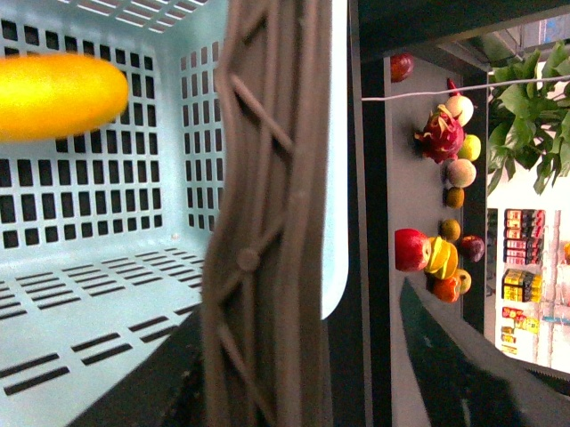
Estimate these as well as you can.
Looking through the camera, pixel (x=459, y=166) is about 101.5 centimetres away.
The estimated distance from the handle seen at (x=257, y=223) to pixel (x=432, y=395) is 5.6 centimetres.
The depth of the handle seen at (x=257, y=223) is 6.5 centimetres.
